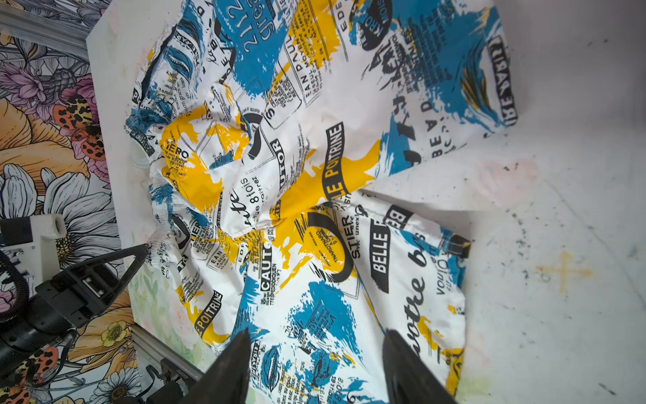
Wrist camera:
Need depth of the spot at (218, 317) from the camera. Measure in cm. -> 35.7
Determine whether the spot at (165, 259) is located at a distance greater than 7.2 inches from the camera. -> yes
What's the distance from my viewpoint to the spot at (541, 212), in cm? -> 15.1
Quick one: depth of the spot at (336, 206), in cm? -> 23.8
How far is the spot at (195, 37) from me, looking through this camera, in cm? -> 31.0
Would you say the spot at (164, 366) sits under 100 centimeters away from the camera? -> yes
